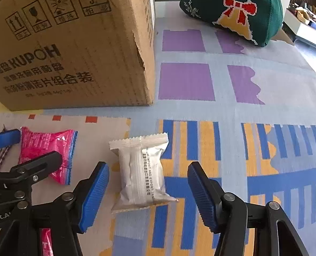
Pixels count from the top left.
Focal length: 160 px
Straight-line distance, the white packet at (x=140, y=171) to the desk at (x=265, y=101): 16.0 centimetres.
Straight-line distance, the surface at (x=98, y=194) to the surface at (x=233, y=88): 17.3 centimetres.
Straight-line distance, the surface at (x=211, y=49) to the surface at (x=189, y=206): 20.3 centimetres.
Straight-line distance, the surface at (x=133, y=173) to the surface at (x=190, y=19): 28.5 centimetres.
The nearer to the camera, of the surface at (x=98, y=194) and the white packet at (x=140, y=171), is the surface at (x=98, y=194).
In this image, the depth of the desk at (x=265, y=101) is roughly 16.2 centimetres.
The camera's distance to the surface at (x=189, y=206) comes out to 12.2 centimetres.
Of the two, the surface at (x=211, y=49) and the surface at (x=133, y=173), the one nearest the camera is the surface at (x=133, y=173).
